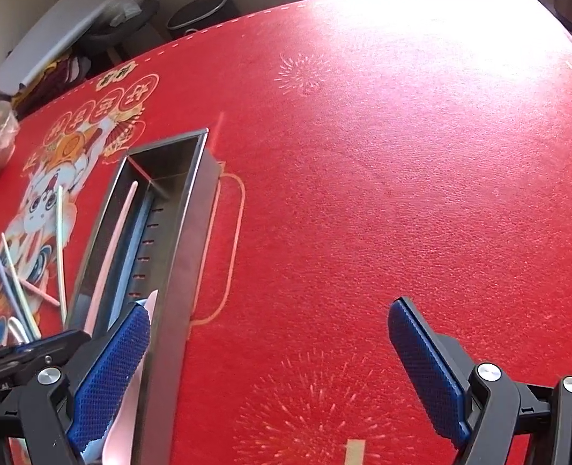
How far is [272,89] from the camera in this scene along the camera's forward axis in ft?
1.028

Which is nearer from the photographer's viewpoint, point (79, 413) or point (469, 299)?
point (79, 413)

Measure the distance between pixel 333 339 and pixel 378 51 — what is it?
280 millimetres

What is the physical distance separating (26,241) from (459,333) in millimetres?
482

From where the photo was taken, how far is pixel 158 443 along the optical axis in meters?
0.160

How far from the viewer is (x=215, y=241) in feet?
0.801

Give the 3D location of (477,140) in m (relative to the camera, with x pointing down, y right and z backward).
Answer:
(-0.068, 0.146, -0.214)

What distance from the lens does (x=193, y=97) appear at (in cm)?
35.5

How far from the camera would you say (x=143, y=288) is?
242mm

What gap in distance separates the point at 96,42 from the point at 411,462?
1221 mm

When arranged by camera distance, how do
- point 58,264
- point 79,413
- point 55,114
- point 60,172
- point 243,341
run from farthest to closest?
point 55,114 → point 60,172 → point 58,264 → point 243,341 → point 79,413

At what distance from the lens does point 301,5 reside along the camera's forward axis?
396 mm

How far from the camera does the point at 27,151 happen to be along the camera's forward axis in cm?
50.0

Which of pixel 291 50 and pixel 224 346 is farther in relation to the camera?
pixel 291 50

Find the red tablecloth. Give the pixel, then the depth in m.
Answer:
(405, 164), 0.225 m

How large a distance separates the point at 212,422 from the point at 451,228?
19.2cm

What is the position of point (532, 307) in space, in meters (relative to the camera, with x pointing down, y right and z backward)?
(0.045, 0.145, -0.152)

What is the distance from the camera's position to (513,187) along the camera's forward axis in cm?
18.8
